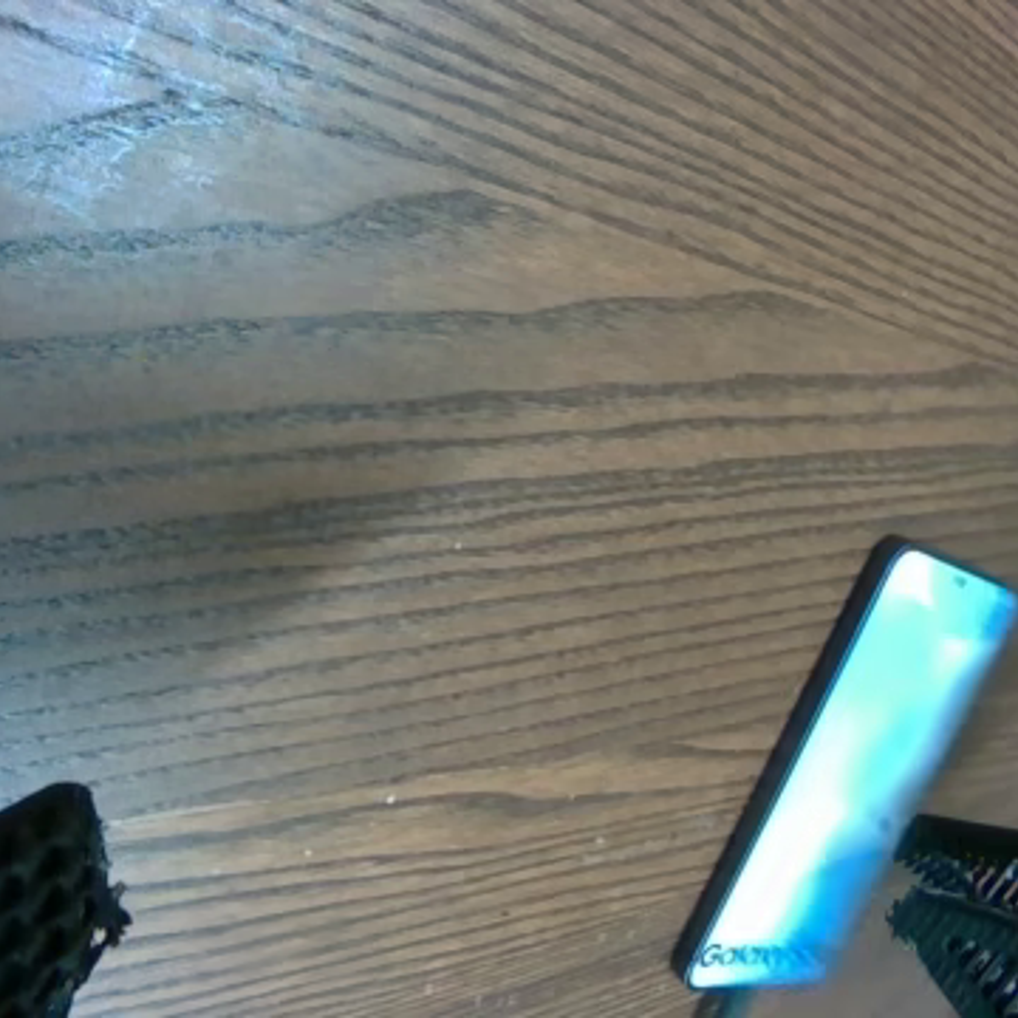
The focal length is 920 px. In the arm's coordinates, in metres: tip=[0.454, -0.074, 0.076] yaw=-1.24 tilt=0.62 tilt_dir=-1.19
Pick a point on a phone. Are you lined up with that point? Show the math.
Phone: pixel (928, 617)
Where the gripper would land if lowered vertically: (268, 543)
Offset right in the picture ≈ 0.198 m
Offset up in the picture ≈ -0.077 m
Picture right, in the arm's axes = (cos(yaw), sin(yaw)) = (cos(-1.24), sin(-1.24)) = (0.325, -0.946)
Picture up, in the arm's axes = (-sin(yaw), cos(yaw)) = (0.946, 0.325)
Move = offset right * picture right + offset up * picture up = 0.198 * (0.325, -0.946) + (-0.077) * (0.946, 0.325) = (-0.008, -0.212) m
New position = tip + move = (0.454, -0.074) + (-0.008, -0.212) = (0.446, -0.286) m
Distance to move = sqrt((-0.008)^2 + (-0.212)^2) = 0.212 m
Lined up (within 0.02 m)? 0.212 >= 0.02, so no
